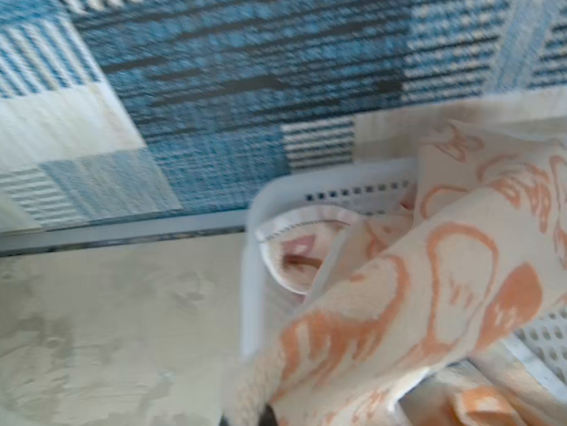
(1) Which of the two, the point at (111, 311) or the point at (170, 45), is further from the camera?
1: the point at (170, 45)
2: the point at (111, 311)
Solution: 2
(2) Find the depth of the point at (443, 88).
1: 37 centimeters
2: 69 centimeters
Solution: 1
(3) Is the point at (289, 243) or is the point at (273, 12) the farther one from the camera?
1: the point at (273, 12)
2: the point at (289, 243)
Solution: 2
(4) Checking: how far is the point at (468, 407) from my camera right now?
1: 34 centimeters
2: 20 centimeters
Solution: 1
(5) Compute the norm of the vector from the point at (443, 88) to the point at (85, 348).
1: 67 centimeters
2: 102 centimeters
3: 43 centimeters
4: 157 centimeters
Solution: 3
